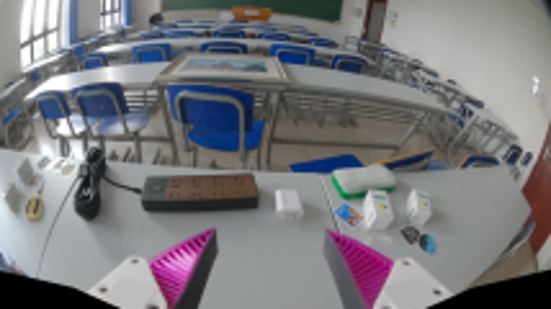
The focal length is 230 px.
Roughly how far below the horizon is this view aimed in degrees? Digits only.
37
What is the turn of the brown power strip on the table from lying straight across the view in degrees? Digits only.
13
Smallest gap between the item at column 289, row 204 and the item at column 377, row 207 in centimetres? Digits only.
13
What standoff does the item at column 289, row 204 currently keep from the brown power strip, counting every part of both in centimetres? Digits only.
4
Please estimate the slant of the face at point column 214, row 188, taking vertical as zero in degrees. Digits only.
88
